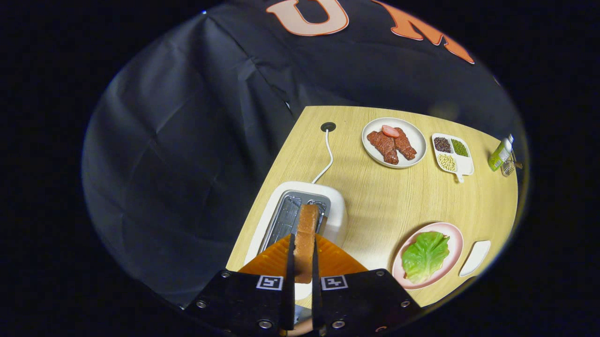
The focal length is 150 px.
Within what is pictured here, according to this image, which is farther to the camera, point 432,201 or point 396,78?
point 396,78

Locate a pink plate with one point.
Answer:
(455,245)

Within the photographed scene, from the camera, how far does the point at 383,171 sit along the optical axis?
0.38m

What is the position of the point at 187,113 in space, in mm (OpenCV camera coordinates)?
(-526, -315, 486)

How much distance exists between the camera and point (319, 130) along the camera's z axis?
53.8 cm

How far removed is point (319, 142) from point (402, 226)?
1.255 ft

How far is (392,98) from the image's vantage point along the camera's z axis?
51.8 centimetres

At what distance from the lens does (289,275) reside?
7.6cm

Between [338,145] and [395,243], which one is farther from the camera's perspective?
[338,145]

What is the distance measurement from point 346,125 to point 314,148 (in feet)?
0.52

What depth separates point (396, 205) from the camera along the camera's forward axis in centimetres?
32.3

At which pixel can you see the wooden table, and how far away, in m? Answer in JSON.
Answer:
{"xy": [389, 201], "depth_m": 0.335}

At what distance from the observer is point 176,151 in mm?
495

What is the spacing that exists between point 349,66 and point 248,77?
20.11 inches

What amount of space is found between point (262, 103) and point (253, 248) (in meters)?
0.83

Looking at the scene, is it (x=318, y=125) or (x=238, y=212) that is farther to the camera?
(x=238, y=212)

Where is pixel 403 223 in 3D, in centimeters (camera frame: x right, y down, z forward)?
(23.6, 13.2, 29.5)

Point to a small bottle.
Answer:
(500, 153)

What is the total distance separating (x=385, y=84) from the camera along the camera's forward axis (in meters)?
0.47

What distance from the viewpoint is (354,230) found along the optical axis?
0.33 metres

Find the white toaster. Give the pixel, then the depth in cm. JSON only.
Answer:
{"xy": [335, 213], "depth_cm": 20.1}
